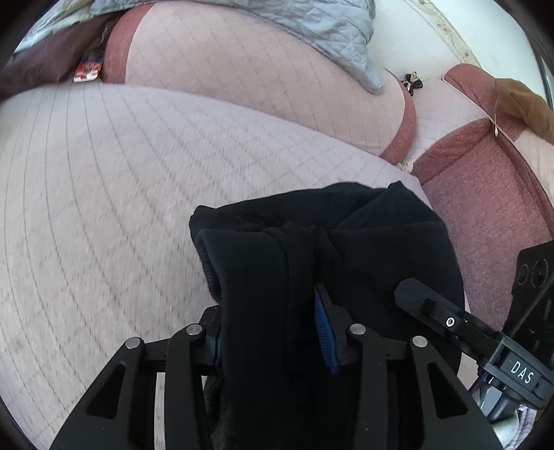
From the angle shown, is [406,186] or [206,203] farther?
[406,186]

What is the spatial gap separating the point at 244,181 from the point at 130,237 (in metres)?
0.137

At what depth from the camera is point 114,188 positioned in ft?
0.531

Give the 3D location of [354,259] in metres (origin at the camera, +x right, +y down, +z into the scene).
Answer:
(0.046, 0.016, 0.118)

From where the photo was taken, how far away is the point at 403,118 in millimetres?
419

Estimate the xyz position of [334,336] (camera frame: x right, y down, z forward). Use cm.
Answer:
(2.3, 4.2, 7.5)

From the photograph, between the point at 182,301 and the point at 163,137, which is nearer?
the point at 182,301

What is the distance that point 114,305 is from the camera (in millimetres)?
118

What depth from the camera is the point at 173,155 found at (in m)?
0.213

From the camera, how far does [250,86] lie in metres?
0.342

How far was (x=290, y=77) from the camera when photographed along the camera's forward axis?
33.4 centimetres

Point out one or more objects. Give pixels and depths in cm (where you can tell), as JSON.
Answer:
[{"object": "quilted sofa seat", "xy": [104, 194], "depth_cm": 15.3}, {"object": "black pants", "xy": [364, 236]}]

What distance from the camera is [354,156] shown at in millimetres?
408

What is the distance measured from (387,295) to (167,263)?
0.162 m

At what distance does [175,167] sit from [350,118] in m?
0.390

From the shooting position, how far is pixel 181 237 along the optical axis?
0.562 feet

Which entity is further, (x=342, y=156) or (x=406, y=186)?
(x=406, y=186)

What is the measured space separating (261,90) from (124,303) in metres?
0.410
